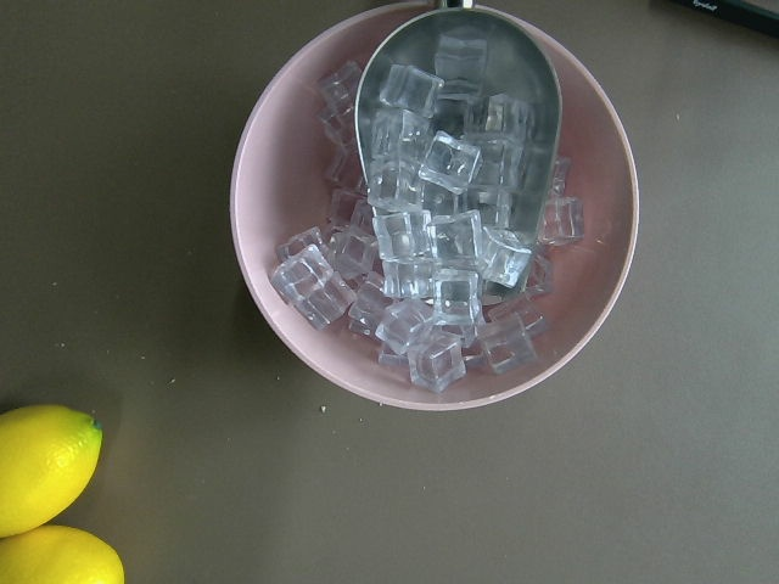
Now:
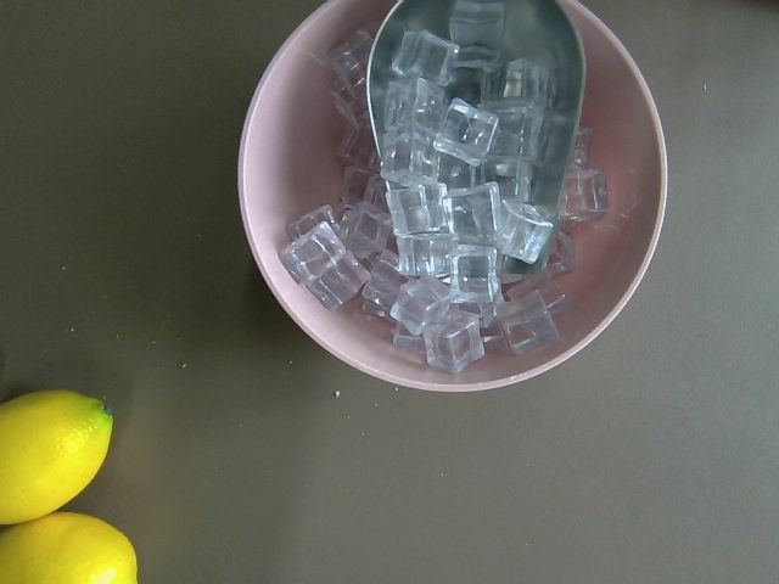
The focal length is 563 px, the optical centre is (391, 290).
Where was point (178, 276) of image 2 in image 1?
[168, 293]
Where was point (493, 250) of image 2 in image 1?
[474, 274]
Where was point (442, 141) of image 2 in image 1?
[426, 171]
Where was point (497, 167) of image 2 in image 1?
[479, 195]
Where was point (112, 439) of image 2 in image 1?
[101, 453]
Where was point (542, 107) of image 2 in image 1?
[521, 139]
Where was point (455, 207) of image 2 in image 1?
[439, 234]
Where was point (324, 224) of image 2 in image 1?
[312, 247]
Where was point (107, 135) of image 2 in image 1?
[101, 155]
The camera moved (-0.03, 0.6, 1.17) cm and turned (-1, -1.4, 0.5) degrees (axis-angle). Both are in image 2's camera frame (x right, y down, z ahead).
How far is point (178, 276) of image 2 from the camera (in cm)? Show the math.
In image 1: (168, 293)
Lens distortion: small
Without the rotation = (168, 293) rotated by (1, 1.4, -0.5) degrees = (184, 285)
Disparity in y = 285 − 276 = 9 px, too small to triangulate
Estimated depth ≈ 35.8 cm
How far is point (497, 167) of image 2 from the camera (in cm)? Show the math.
In image 1: (479, 195)
Lens distortion: small
Without the rotation = (479, 195) rotated by (1, 1.4, -0.5) degrees = (493, 184)
Disparity in y = 184 − 167 = 17 px
Pixels from centre = 184 − 290 = -106 px
Depth = (focal length × move down − pixels from centre × move ahead) ÷ disparity = (563 × 0.6 − (-106) × 1.17) ÷ 17 = (337.8 − (-124.02)) ÷ 17 = 461.82 ÷ 17 = 27.2 cm
